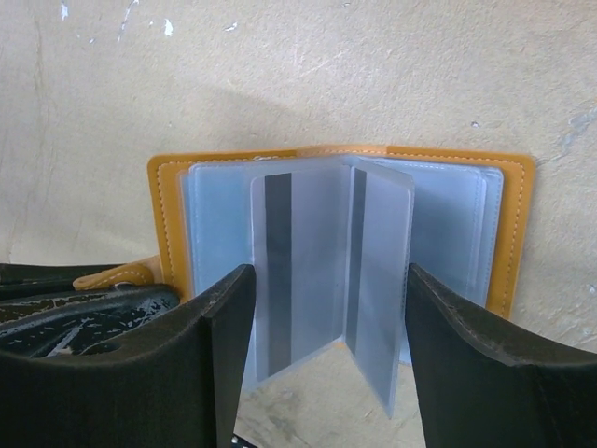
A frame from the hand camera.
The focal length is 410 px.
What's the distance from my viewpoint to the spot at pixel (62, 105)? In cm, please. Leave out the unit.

25.1

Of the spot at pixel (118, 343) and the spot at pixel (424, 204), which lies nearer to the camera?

spot at pixel (118, 343)

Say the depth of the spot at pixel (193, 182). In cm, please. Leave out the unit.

14.7

